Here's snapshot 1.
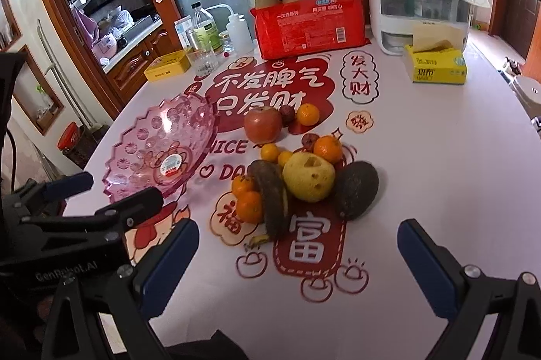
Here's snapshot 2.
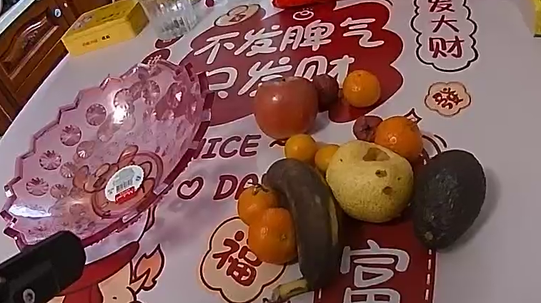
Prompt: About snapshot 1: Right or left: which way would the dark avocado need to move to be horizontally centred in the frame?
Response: left

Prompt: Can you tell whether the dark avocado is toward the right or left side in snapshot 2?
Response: right

